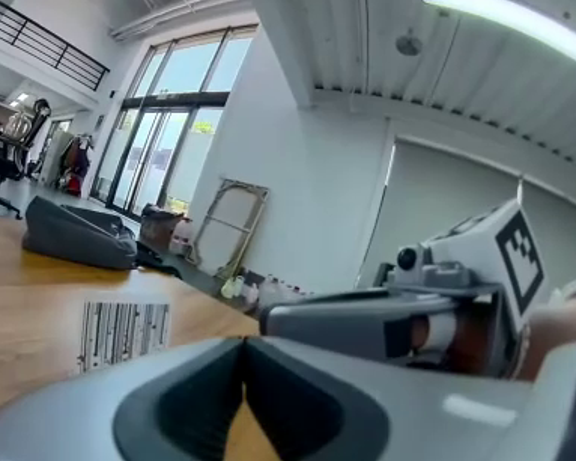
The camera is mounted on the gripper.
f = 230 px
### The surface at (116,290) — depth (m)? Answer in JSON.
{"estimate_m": 0.42}

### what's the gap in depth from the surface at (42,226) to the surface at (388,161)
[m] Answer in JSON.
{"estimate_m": 2.19}

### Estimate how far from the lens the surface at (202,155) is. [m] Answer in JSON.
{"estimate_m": 3.33}

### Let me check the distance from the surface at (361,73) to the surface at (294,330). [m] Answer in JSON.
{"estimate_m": 2.85}

